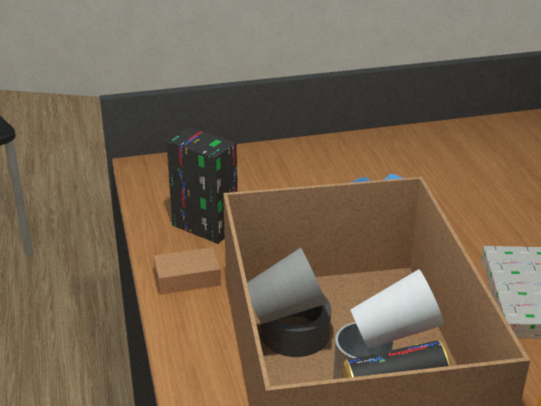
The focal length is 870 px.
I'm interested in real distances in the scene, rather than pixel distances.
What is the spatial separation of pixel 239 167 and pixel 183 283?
0.380m

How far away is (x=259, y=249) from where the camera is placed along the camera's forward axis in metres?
1.325

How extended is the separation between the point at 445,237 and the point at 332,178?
1.463 ft

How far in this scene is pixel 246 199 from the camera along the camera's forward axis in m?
1.272

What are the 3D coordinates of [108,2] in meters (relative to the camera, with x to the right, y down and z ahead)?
(-0.679, -0.838, 3.651)

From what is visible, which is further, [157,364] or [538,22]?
[538,22]

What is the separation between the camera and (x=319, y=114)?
174.5 cm

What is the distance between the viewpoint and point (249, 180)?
1.620m

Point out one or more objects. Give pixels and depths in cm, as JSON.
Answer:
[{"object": "cup", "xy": [398, 311], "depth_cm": 108.1}]

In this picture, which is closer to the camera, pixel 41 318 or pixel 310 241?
pixel 310 241

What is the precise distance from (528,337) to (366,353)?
0.255 m

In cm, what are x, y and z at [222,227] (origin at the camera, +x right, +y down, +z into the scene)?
(-7.9, 4.1, 144.5)

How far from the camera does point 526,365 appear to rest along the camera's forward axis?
979mm

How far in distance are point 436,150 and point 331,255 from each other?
0.471 metres

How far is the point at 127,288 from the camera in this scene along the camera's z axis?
1.860 m

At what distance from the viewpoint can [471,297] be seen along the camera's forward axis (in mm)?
1129

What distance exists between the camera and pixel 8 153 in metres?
2.686

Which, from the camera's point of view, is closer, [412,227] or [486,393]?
[486,393]
